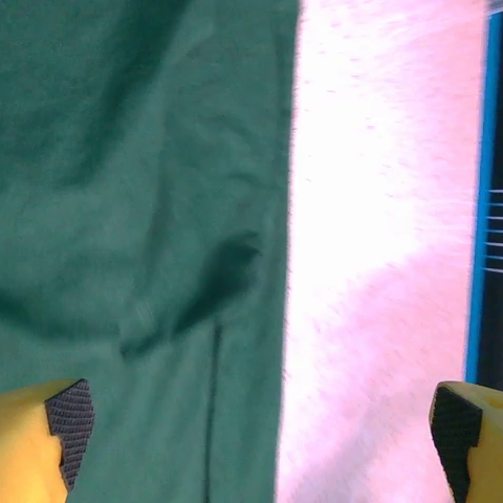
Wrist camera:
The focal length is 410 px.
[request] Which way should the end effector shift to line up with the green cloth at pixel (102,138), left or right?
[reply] Left
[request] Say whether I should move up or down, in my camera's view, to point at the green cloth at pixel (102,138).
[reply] Up
